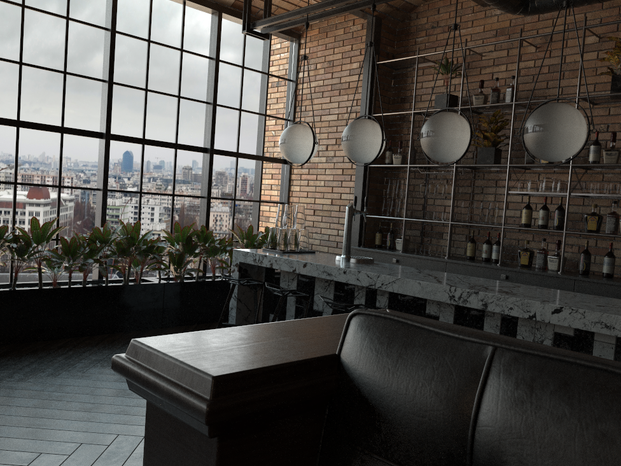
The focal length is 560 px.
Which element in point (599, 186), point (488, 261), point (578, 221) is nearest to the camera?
point (599, 186)

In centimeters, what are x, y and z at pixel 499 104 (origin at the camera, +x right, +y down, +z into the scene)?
(177, -120, 528)

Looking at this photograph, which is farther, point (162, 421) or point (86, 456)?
point (86, 456)

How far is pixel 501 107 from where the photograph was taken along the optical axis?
5508mm

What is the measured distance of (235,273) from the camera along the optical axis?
4901 millimetres

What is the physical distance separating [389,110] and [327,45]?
111 centimetres

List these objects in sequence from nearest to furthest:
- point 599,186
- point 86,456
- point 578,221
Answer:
1. point 86,456
2. point 599,186
3. point 578,221

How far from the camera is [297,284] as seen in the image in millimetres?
4628

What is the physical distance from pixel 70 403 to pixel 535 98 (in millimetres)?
4738

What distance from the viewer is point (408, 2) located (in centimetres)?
630

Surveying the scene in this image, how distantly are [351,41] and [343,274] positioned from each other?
3.63m

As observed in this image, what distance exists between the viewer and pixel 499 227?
17.3 feet

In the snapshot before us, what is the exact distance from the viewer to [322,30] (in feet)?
22.8

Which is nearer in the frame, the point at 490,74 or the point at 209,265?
the point at 490,74

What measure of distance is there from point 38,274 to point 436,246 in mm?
3931

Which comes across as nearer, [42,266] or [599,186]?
[599,186]

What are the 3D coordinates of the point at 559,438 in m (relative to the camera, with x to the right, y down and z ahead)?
(0.19, 0.16, 0.43)

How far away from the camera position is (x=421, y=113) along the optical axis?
6.07 m

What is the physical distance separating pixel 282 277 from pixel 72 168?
239 cm

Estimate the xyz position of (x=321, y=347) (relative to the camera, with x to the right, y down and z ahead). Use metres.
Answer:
(0.01, 0.13, 0.65)

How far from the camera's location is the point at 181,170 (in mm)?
6280

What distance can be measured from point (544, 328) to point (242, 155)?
4.49 meters

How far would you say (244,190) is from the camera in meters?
6.91
